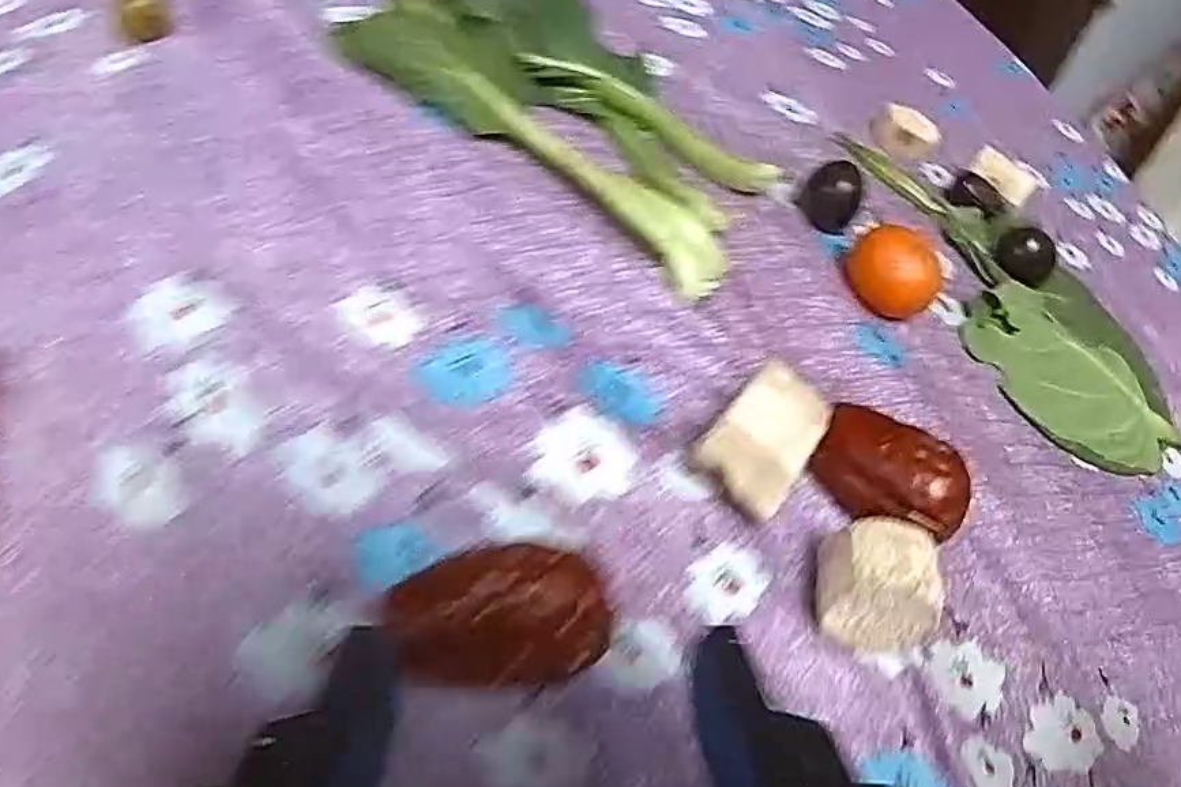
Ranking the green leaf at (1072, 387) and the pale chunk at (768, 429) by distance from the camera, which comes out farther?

The green leaf

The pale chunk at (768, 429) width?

2.2 cm

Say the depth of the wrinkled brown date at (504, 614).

14.1 cm

